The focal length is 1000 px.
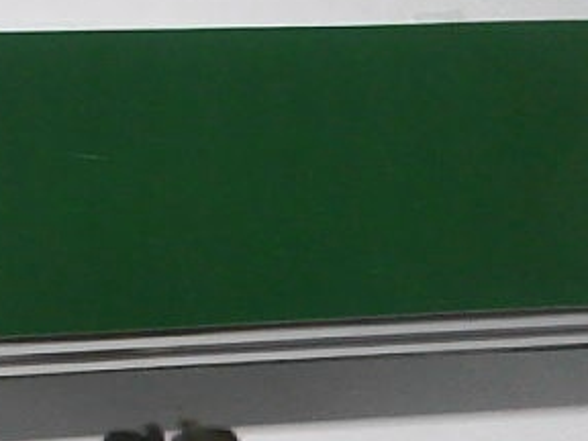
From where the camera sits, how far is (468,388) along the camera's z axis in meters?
0.41

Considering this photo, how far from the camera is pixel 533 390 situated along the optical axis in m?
0.42

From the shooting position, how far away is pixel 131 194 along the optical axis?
35.8 centimetres

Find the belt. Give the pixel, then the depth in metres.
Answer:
(166, 180), 0.365 metres

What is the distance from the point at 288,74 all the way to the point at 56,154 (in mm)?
103

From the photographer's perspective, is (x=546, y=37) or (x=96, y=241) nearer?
(x=96, y=241)

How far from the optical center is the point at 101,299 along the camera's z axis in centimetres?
32.6

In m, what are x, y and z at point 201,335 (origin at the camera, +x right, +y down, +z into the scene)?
(-0.030, 0.038, 0.326)

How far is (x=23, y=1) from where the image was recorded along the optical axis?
1.696ft

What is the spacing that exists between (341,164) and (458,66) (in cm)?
7.9

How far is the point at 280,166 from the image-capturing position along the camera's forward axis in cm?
37.8

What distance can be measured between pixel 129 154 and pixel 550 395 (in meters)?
0.20

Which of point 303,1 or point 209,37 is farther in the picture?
point 303,1

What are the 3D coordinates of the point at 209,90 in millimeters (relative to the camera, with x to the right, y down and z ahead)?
(-34, -51, 398)

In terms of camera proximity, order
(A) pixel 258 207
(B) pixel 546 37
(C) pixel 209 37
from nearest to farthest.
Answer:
(A) pixel 258 207
(C) pixel 209 37
(B) pixel 546 37

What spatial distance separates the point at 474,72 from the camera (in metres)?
0.43

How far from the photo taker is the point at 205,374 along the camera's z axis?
395 millimetres

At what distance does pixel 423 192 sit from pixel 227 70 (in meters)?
0.09
